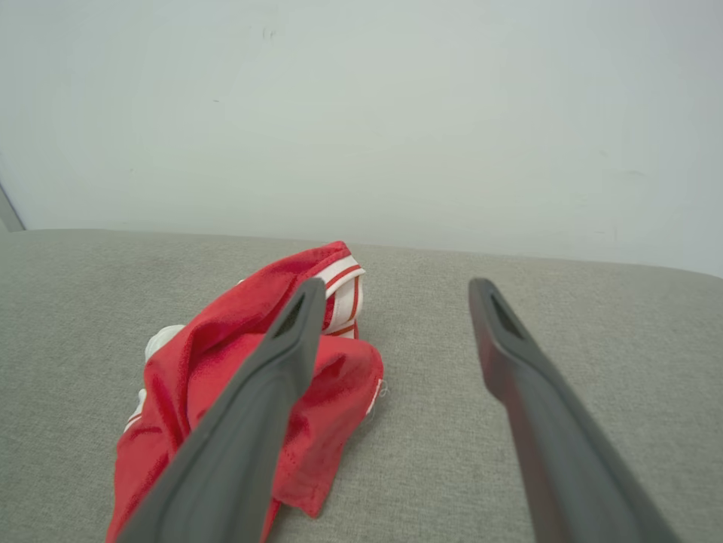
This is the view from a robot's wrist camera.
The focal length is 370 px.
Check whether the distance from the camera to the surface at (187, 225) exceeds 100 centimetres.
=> No.
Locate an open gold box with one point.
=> The camera can't see the open gold box from here.
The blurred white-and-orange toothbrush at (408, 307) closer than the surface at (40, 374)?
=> I can't tell, because I don't see any blurred white-and-orange toothbrush.
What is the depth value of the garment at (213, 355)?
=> Looking through the camera, the garment at (213, 355) is about 19.5 centimetres away.
